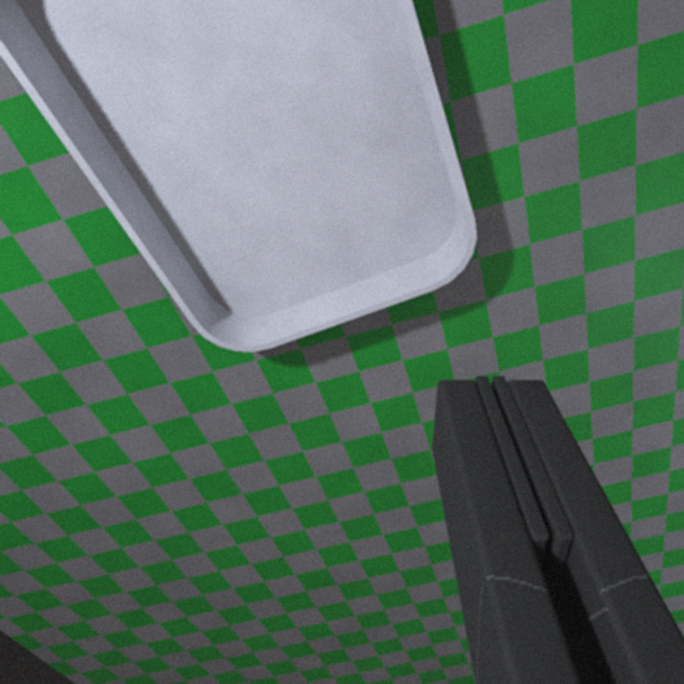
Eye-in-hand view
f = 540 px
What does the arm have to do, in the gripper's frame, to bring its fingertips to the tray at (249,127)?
Left by 3.0 inches / up by 0.3 inches / forward by 9.3 inches
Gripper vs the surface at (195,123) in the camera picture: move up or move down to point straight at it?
Up
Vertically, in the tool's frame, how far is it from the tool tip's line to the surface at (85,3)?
Up by 2.6 inches
